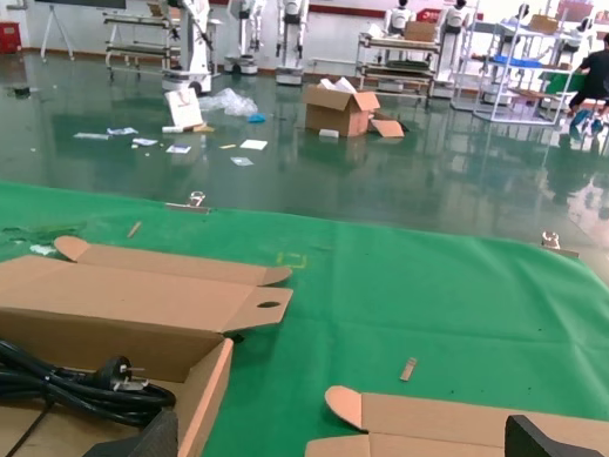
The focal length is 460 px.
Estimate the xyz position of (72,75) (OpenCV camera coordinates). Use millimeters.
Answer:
(-2716, -1786, 5394)

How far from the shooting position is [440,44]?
16.497 ft

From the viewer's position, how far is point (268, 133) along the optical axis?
13.507 ft

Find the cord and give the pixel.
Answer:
(44, 380)

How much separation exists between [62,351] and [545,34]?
17.089ft

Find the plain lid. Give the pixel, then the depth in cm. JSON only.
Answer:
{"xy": [465, 455], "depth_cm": 34.7}

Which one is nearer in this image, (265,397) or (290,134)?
(265,397)

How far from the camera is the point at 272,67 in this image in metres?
5.79

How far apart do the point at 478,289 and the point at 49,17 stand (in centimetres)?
669.7

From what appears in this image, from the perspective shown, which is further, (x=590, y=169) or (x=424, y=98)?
(x=424, y=98)

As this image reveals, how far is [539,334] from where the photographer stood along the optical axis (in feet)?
1.66

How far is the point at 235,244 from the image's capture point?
657mm

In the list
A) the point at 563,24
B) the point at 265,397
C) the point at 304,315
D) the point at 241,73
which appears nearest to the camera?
the point at 265,397

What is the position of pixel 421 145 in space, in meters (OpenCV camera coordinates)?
(1.043, -0.740, 4.062)

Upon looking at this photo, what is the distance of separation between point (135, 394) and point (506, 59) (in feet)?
17.04

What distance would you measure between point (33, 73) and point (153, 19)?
1488mm

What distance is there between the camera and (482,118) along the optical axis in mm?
4876

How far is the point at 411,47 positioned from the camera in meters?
4.94

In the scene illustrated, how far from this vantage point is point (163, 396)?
0.36 metres
